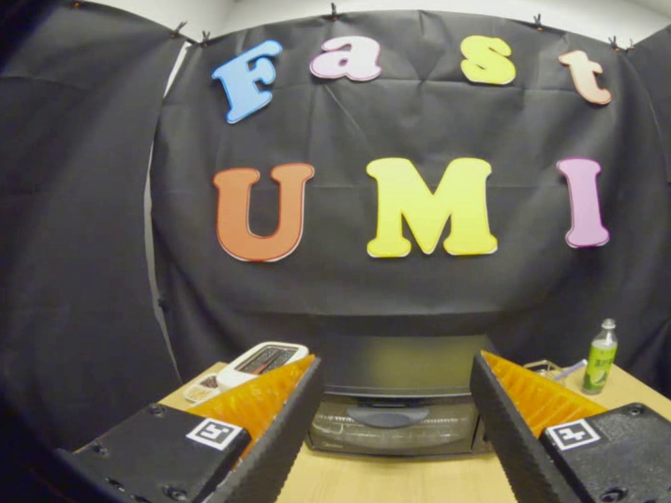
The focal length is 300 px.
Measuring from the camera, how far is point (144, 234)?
87.7 cm

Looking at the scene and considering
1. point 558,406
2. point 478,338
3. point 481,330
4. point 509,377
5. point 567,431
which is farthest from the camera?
point 481,330

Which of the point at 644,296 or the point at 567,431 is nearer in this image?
the point at 567,431

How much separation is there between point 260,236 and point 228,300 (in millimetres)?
237

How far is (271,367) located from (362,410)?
0.242m

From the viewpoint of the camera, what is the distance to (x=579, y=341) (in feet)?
2.091

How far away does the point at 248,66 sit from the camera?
84.6 centimetres

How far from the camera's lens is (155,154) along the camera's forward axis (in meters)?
0.860

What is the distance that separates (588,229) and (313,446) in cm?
89.9

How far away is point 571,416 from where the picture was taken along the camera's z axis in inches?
2.49

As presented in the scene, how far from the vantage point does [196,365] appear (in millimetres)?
898

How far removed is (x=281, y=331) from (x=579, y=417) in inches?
31.95

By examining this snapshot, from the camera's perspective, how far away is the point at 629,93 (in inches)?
20.36

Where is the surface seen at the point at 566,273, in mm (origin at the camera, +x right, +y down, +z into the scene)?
(621, 77, 647)

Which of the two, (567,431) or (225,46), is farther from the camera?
(225,46)

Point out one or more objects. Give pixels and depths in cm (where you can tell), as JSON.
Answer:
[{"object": "green bottle", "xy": [599, 357], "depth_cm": 39.7}, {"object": "wooden table", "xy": [395, 497]}, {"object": "small packet", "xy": [203, 388], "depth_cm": 59.5}, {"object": "toaster oven", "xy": [395, 408], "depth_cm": 33.7}]

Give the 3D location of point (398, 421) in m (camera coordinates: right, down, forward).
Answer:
(0.065, 0.248, 0.316)

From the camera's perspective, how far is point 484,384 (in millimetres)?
111
